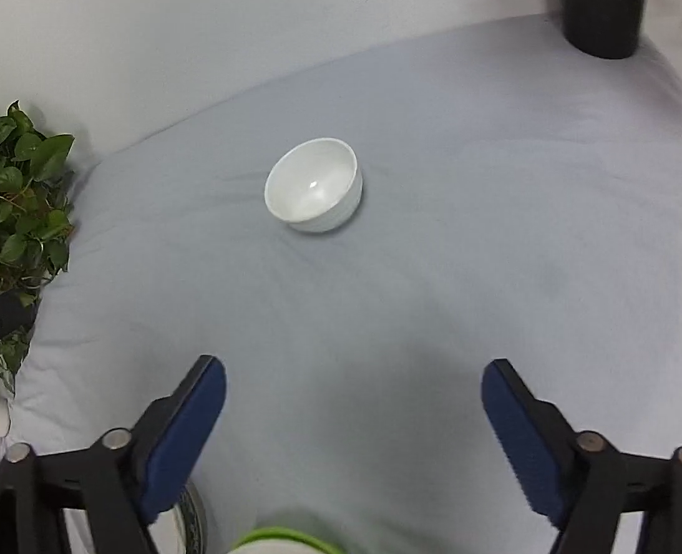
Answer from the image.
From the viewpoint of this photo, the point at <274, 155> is 48.0 centimeters away.
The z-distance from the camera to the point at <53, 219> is 55.1 centimeters.
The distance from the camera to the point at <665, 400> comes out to 22.7 centimeters.
